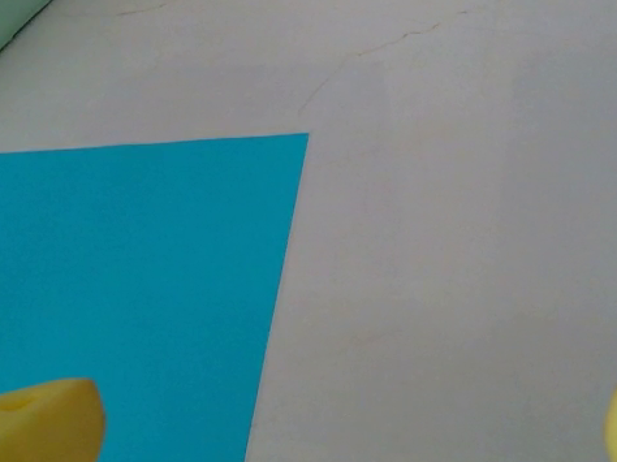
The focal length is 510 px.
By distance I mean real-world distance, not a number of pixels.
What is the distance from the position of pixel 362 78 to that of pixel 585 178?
0.124 m

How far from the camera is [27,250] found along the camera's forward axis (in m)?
0.245

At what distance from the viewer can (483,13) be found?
28.0cm

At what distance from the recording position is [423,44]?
0.896 feet

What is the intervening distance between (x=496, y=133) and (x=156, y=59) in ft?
0.703

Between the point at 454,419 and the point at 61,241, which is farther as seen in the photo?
the point at 61,241

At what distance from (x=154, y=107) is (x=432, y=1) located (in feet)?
0.570

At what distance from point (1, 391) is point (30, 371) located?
0.038 feet

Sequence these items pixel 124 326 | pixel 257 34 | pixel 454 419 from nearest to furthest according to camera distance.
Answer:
pixel 454 419, pixel 124 326, pixel 257 34

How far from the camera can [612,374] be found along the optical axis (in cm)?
15.1

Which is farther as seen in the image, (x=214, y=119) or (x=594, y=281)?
(x=214, y=119)

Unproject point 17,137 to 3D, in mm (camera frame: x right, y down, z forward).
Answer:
(-166, -54, 304)

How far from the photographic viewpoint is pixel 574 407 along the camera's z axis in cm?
14.8

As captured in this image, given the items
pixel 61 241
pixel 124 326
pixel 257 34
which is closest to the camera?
pixel 124 326

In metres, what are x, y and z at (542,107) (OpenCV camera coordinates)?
(0.107, -0.057, 0.225)

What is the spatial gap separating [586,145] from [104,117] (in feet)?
0.822

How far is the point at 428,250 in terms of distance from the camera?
194mm

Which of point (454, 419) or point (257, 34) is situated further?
point (257, 34)

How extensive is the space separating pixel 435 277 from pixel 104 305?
133mm

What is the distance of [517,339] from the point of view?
165 millimetres

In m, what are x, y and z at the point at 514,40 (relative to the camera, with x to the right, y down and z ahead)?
(0.108, -0.100, 0.258)

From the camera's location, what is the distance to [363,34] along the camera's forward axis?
29.1 centimetres

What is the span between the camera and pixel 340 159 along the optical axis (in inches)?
9.22
